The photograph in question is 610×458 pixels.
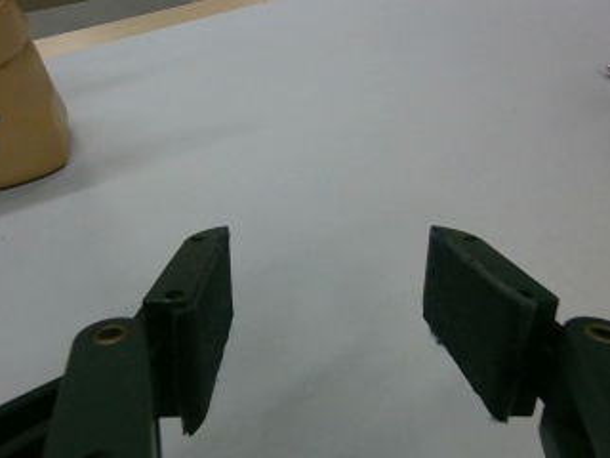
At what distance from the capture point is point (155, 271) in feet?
0.56

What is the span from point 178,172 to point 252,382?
0.395 ft

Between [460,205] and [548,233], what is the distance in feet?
0.13

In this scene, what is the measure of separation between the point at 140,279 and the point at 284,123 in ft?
0.41

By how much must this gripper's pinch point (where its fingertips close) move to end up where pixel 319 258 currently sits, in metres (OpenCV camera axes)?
(-0.001, 0.005, 0.063)

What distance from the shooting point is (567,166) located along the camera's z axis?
0.22 meters

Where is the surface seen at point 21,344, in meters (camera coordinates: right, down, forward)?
(-0.104, 0.042, 0.149)

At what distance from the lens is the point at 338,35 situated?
32.6 cm

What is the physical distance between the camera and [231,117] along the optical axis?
0.25m

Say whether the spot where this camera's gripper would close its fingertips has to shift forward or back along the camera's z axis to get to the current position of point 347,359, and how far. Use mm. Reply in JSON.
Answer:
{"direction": "forward", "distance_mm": 33}

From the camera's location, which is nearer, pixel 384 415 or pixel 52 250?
pixel 384 415

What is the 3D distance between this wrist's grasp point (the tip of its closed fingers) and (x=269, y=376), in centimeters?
5.5

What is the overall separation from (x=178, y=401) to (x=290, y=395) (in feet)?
0.24

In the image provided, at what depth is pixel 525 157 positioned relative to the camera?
0.22 m

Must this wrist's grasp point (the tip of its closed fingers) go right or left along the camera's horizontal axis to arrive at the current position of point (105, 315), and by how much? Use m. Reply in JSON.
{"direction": "left", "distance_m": 0.084}

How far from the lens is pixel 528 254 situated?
178 mm

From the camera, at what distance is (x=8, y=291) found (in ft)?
0.54

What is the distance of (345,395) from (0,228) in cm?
17.2

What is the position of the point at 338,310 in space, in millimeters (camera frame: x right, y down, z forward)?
(13, 31, 160)

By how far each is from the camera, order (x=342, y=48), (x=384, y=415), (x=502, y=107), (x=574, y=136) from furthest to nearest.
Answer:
(x=342, y=48) > (x=502, y=107) > (x=574, y=136) > (x=384, y=415)

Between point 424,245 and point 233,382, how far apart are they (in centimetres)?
9.8

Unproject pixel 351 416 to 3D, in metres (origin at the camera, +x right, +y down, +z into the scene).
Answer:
(0.015, 0.060, 0.133)

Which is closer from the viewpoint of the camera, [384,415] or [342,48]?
[384,415]

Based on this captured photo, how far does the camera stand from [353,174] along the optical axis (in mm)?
214

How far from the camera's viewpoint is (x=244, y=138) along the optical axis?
23.5 cm

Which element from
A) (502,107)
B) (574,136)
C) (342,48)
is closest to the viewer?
(574,136)

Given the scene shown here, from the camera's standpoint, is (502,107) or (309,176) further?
(502,107)
